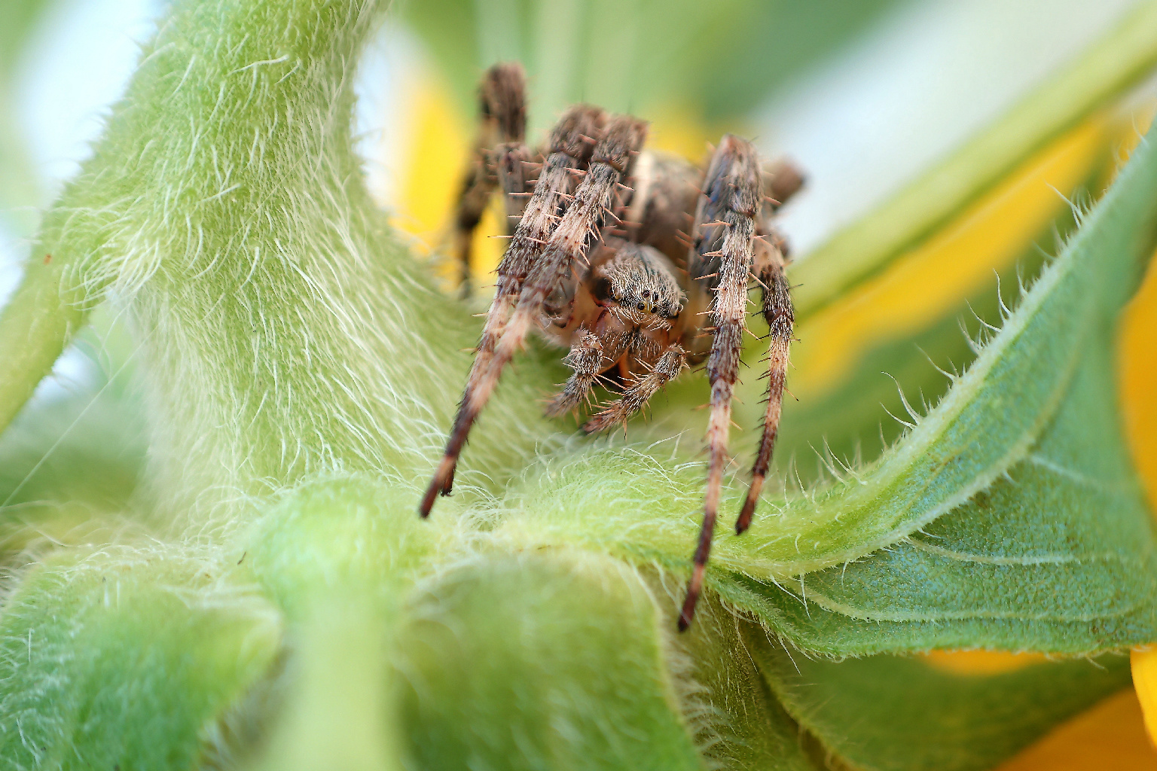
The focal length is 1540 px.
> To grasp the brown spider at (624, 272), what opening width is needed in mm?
17 mm.
